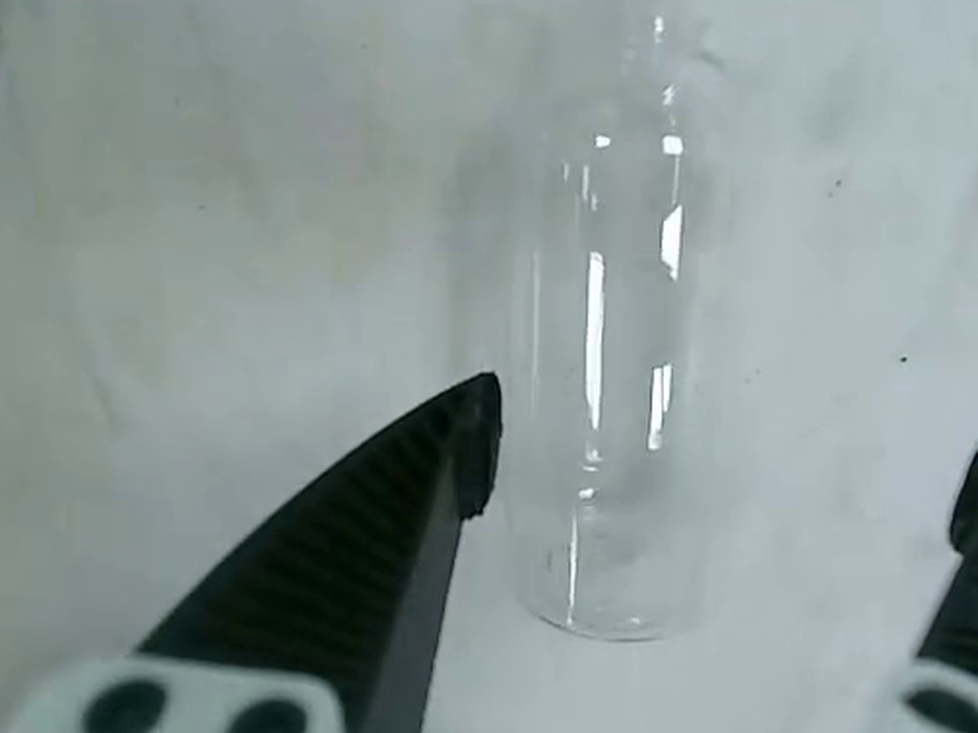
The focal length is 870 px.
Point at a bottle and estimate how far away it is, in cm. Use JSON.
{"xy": [606, 526], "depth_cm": 19.3}
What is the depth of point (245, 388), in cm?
18.9
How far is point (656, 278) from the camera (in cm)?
17.7
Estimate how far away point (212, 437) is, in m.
0.19
